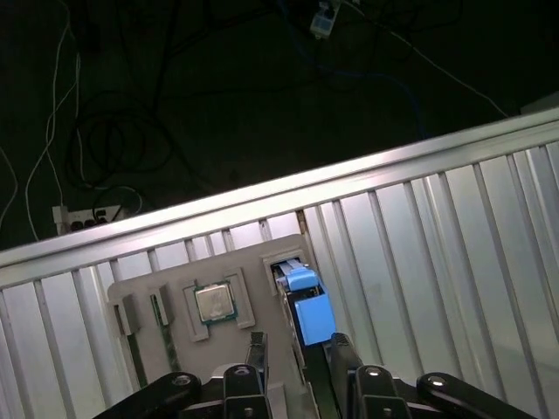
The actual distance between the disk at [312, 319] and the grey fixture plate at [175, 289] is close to 19.1 centimetres.
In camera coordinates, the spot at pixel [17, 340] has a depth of 34.7 centimetres.
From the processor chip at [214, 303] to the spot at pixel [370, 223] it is 18.1 centimetres.
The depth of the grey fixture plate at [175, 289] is 34.6 centimetres.
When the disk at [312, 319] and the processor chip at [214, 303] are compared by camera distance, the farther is the processor chip.
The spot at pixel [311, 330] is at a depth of 20.2 centimetres.
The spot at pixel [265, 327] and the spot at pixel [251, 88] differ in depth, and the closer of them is the spot at pixel [265, 327].
